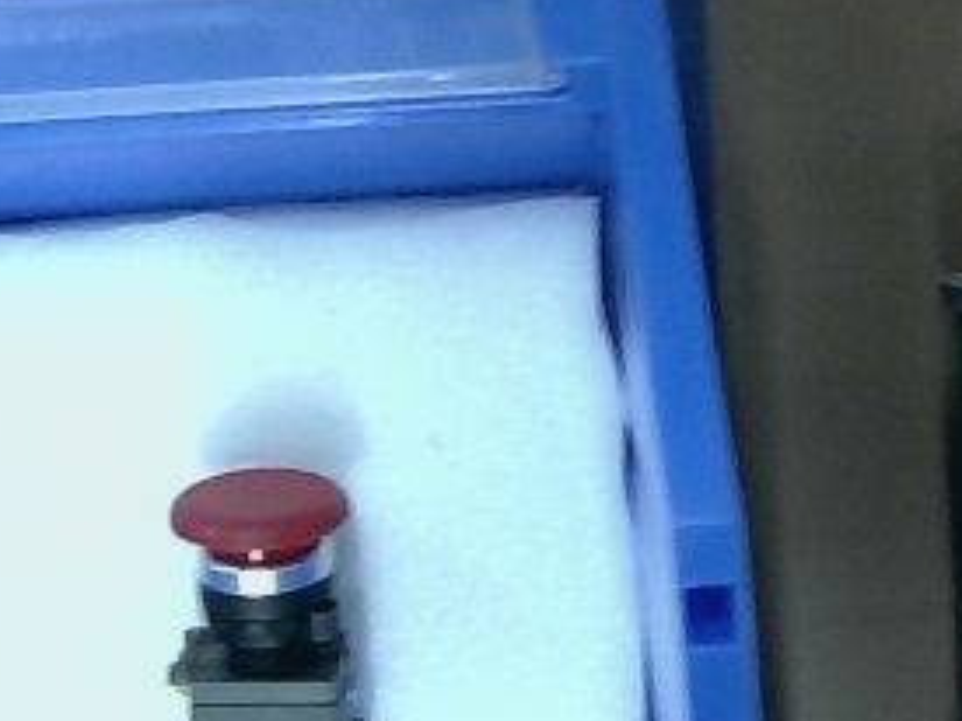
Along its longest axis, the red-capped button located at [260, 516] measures 3.6 centimeters.
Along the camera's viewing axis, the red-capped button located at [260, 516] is 34.7 centimeters out.
